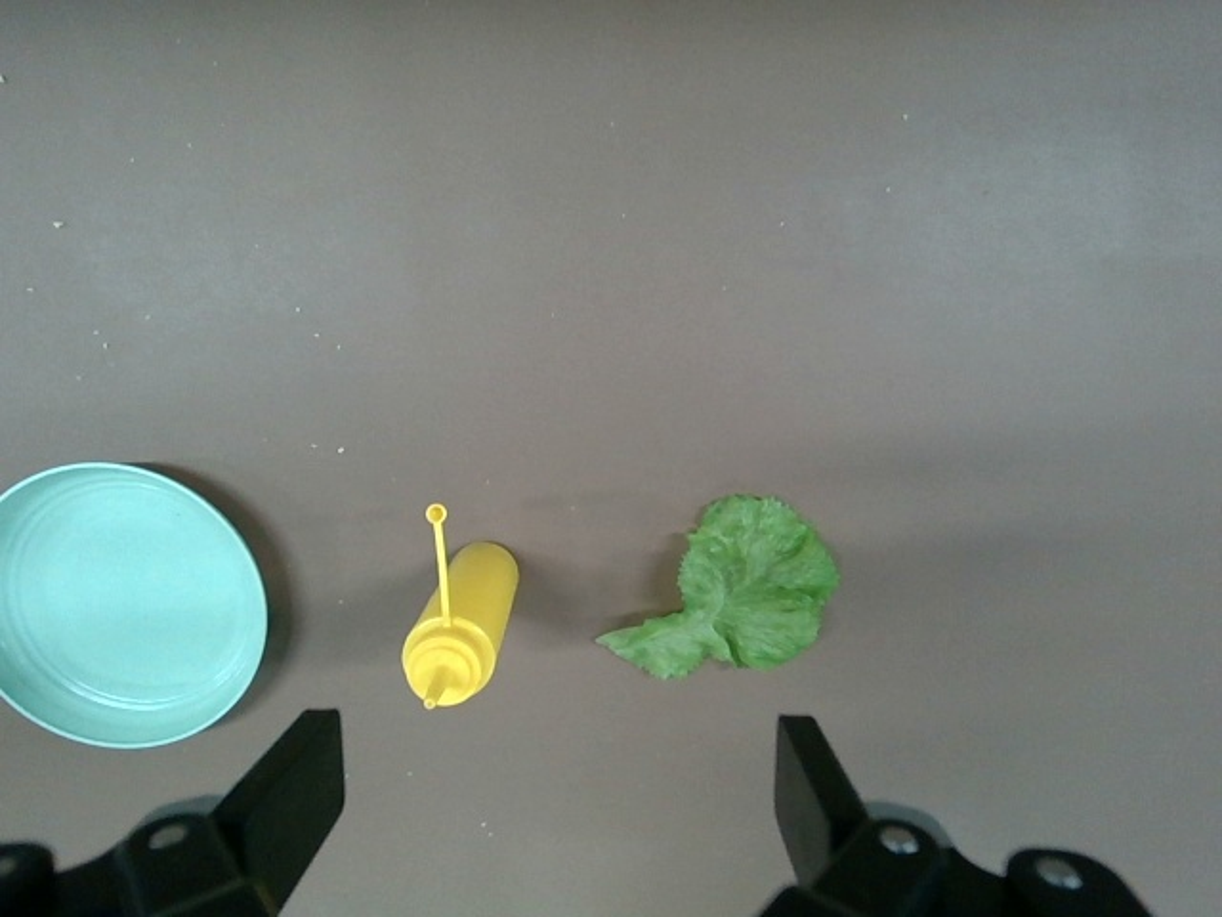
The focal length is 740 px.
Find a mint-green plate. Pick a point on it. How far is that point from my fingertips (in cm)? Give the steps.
Where the fingertips would meet: at (567, 730), depth: about 16.4 cm
Mint-green plate: at (134, 606), depth: about 50.6 cm
Ahead = object depth - fingertip depth = 50.6 - 16.4 = 34.2 cm
Right of the fingertips: about -32.2 cm
Down from the fingertips: about 4.0 cm
Straight-line distance = sqrt(ahead^2 + right^2 + down^2) = sqrt(34.2^2 + (-32.2)^2 + 4.0^2) = 47.1 cm
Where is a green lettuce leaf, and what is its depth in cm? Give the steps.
Location: (757, 572)
Opposite edges: (674, 677), (804, 522)
Size in pixels = sqrt((804 - 674)^2 + (677 - 522)^2) = 202 px
Physical size: about 14.2 cm
Depth = focal length * physical size / size in pixels = 740 * 14.2 / 202 = 52.0 cm
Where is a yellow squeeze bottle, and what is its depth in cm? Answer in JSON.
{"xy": [451, 648], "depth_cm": 36.7}
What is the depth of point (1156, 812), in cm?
56.4
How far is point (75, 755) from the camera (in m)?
0.529
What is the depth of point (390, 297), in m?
0.481
